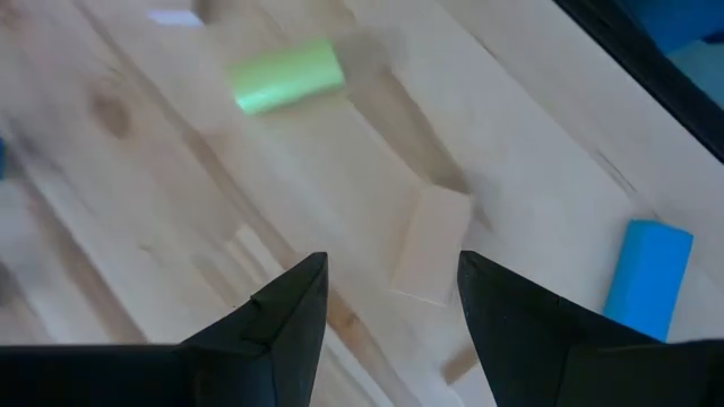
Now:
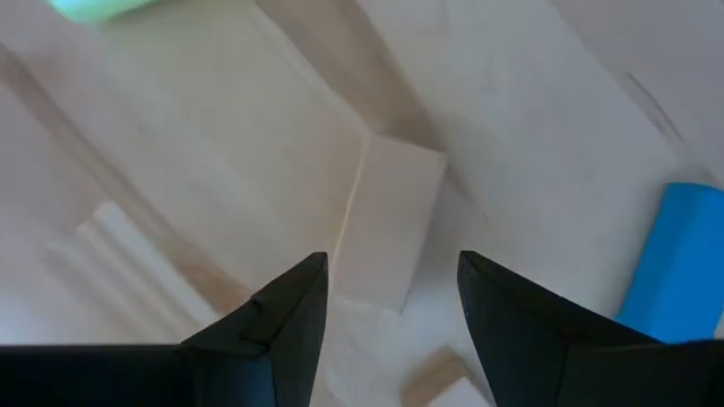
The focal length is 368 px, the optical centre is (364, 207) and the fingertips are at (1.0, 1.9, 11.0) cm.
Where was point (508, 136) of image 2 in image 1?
[517, 187]
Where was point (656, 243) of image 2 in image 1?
[625, 261]
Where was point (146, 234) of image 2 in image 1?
[269, 249]
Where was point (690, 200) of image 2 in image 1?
[647, 232]
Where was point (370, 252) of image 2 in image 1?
[421, 264]
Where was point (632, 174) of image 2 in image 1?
[604, 214]
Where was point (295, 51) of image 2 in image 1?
[376, 133]
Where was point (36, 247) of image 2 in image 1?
[193, 254]
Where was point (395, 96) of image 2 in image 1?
[439, 161]
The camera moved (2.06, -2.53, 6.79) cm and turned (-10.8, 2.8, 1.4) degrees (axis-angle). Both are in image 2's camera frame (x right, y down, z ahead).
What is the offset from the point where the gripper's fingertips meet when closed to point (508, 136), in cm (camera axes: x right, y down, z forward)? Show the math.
Match in image 1: (517, 187)
Lens distortion: small, but the shift is too small to rely on once the turn is undone
Depth by eye ≈ 14.0 cm
Right of the camera = (x - centre x) * depth / focal length = (508 - 364) * 14.0 / 368 = 5.5 cm
Down from the camera = (y - centre y) * depth / focal length = (136 - 207) * 14.0 / 368 = -2.7 cm
From the fingertips = (right, down, depth) - fingertips = (5.5, -2.7, 14.0) - (1.0, 1.9, 11.0) = (4.5, -4.6, 3.0) cm
Would the fingertips close on that exact spot? no
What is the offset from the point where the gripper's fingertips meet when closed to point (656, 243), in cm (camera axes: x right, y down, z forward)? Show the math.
Match in image 1: (625, 261)
Lens distortion: small
Corrected for the turn = (625, 261) rotated by (10.8, -2.8, -1.4) degrees = (597, 185)
Disparity in x = 597 - 656 = -59 px
Pixels from centre = 597 - 364 = 233 px
Depth = (focal length * move right - pixels from centre * move ahead) / disparity = (368 * 2.06 - 233 * 6.79) / (-59) = (758.08 - 1582.07) / (-59) = -823.99 / (-59) = 14.0 cm
Right of the camera ≈ 11.3 cm
Down from the camera ≈ 1.4 cm
From the fingertips = (right, down, depth) - fingertips = (11.3, 1.4, 14.0) - (1.0, 1.9, 11.0) = (10.3, -0.5, 3.0) cm
Would the fingertips close on that exact spot? no
